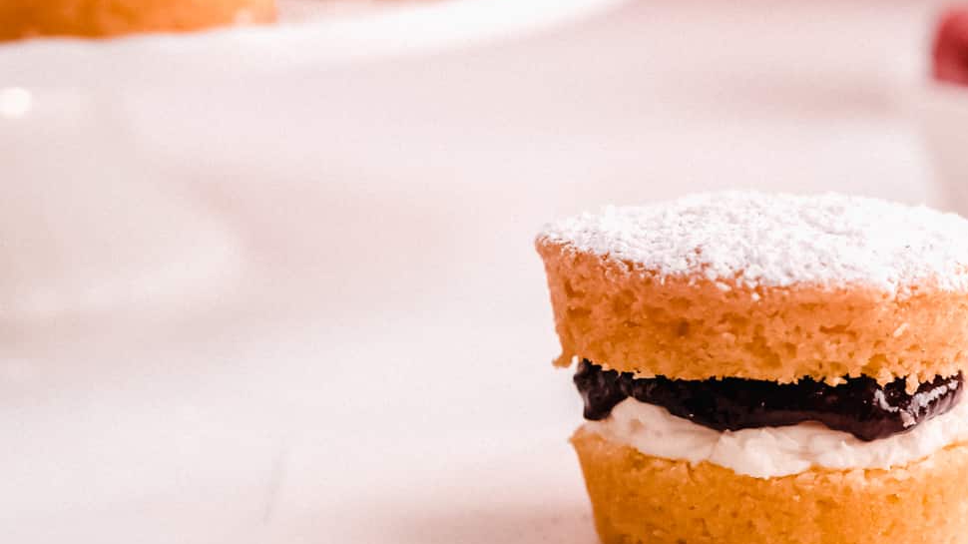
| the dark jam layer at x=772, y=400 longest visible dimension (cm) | 5.4 |
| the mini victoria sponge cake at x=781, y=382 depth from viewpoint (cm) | 52.8 |
